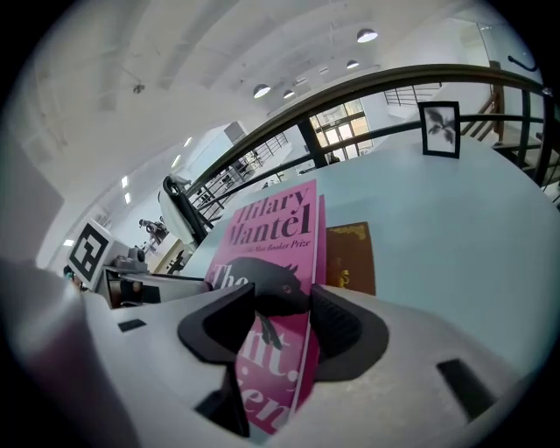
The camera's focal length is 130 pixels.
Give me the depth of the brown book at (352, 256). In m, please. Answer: 0.15
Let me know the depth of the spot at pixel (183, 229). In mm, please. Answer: 788
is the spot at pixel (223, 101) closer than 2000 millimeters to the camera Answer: No.
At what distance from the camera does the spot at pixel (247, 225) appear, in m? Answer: 0.18
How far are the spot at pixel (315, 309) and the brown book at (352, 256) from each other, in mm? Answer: 92
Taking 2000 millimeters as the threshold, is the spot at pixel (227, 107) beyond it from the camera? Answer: Yes.
